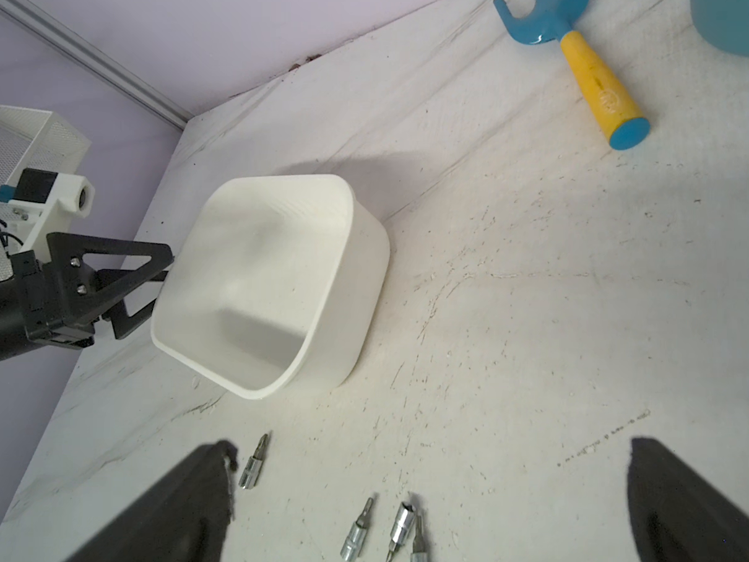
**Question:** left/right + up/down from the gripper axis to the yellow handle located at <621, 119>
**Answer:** 12.1 cm to the right and 2.8 cm up

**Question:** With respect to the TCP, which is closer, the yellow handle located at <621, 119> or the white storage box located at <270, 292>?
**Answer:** the yellow handle

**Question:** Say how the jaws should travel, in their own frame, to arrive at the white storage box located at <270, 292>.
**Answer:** 15.4 cm to the left, 15.3 cm down and 28.0 cm forward

